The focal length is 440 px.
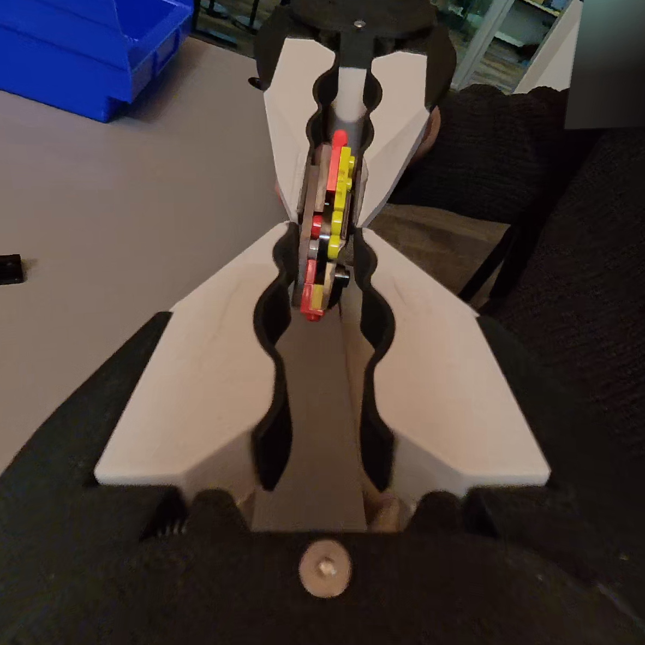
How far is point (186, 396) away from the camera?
0.257 feet

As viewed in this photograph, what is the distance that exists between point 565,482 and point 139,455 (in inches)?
2.47

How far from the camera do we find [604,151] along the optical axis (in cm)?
24.7

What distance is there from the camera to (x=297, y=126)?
0.159m

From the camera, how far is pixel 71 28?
27.5 centimetres

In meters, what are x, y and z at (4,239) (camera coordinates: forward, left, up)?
(0.237, 0.170, 0.046)

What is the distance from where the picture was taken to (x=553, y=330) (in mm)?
248

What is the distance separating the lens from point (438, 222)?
6.218 feet

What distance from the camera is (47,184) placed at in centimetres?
27.4

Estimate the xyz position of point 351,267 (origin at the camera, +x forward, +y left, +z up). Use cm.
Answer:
(31.2, -2.2, 4.2)

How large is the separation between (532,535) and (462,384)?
2.6 cm

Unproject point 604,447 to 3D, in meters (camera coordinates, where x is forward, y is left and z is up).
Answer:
(0.069, -0.044, -0.019)

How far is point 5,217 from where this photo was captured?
9.70 inches

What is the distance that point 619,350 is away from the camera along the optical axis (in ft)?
0.698

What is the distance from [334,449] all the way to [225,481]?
0.541 ft
